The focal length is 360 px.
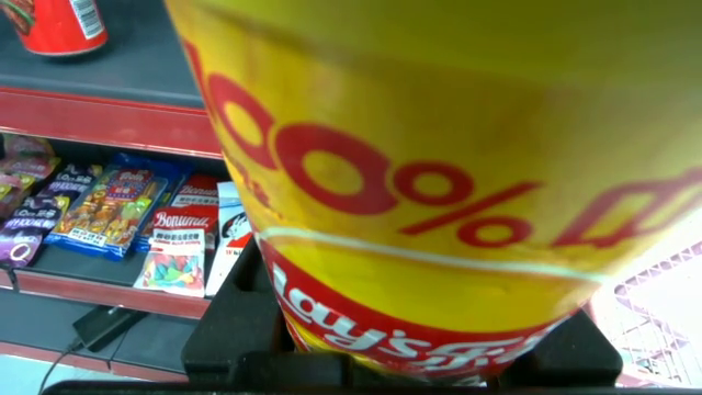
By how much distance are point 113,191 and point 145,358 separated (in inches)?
19.48

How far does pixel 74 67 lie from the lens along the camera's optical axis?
1.094 ft

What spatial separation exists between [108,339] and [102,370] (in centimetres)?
7.9

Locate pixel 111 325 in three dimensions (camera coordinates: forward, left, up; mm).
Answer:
(967, 638, -343)

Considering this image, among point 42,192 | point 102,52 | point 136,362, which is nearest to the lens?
point 102,52

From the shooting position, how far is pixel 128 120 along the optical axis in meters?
0.304

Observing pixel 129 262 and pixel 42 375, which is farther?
pixel 42 375

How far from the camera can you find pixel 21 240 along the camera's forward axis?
686 mm

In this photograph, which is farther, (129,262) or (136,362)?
(136,362)

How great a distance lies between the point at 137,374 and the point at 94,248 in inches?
17.69

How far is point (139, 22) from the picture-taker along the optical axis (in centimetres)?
40.3

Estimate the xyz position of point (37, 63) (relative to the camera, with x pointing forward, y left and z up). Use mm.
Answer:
(338, 292, 127)

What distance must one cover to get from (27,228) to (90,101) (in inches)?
23.21

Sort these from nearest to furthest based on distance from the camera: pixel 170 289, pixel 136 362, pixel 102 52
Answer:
pixel 102 52 → pixel 170 289 → pixel 136 362

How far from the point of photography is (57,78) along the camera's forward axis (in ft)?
1.041

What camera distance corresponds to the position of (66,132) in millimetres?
315

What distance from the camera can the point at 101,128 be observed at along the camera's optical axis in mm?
310

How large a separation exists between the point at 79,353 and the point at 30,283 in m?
0.384

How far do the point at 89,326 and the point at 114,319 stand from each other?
0.063 m

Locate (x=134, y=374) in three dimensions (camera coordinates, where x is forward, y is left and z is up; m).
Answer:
(0.924, 0.550, -0.455)

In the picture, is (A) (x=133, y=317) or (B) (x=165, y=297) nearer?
(B) (x=165, y=297)

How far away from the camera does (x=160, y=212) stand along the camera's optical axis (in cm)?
70.8

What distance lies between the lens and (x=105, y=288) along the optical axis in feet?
2.135
